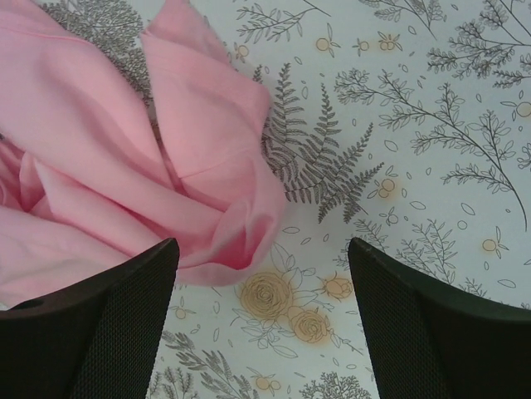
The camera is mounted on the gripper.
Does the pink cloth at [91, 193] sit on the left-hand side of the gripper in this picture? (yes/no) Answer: Yes
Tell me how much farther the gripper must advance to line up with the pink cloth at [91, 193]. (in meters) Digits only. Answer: 0.052
